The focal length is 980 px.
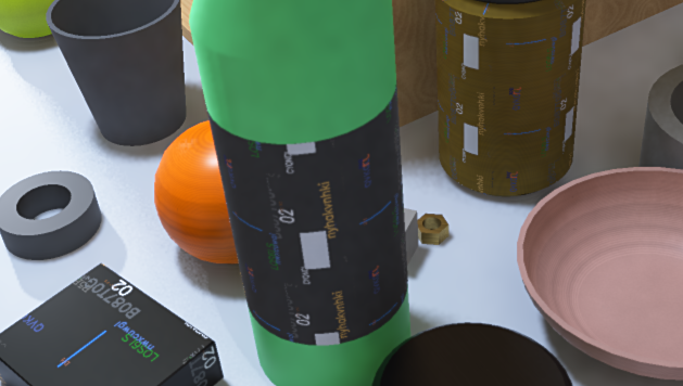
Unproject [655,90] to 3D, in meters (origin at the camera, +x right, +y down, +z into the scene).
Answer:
(0.171, -0.056, 0.542)

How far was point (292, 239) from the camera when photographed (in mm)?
389

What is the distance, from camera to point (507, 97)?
50.7 centimetres

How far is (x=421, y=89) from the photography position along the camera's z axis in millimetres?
611

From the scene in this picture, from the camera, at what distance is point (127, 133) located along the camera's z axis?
61.9 centimetres

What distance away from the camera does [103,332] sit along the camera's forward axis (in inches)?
18.21

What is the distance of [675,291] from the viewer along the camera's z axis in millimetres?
485

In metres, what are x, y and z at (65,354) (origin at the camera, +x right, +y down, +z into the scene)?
(-0.129, 0.076, 0.454)

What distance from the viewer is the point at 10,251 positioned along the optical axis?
55.4cm

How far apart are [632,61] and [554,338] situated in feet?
0.837

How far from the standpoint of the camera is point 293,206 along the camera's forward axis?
37.8cm

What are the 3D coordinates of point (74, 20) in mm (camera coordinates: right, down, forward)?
(-170, -110, 618)

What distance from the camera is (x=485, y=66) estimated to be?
49.9cm
